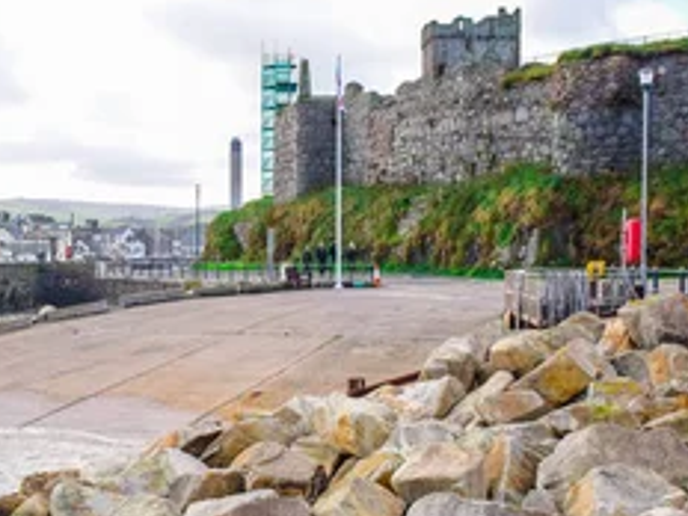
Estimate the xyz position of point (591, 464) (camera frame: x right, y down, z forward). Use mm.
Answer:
(1973, 1668, 10726)

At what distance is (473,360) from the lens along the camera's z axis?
16216 mm

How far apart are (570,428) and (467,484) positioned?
1.99 meters

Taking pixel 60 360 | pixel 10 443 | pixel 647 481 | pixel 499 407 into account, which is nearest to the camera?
pixel 647 481

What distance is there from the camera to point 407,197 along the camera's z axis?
207ft

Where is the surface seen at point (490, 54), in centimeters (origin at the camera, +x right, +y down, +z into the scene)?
(804, -1130, 7467)

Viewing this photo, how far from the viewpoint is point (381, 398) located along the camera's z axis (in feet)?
54.1

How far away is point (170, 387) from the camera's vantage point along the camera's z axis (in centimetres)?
2206

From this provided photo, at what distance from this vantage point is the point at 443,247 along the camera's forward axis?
5815 cm

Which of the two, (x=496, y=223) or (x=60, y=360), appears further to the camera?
(x=496, y=223)

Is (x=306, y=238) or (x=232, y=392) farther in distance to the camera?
(x=306, y=238)

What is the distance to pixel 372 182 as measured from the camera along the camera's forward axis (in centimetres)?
6713

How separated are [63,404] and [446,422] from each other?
9.80m

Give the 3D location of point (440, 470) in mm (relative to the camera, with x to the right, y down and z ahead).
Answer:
(791, 1773, 10940)

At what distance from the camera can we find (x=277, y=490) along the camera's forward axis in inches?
466

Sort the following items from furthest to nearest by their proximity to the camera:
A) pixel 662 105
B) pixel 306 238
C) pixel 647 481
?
pixel 306 238 → pixel 662 105 → pixel 647 481

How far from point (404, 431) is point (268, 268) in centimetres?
3872

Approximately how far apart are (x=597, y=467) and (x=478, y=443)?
5.41 feet

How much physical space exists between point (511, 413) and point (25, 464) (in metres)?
6.89

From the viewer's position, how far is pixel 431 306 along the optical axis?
32.2m

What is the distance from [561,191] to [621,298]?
33020mm

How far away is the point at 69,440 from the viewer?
722 inches

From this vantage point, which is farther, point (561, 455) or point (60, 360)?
point (60, 360)
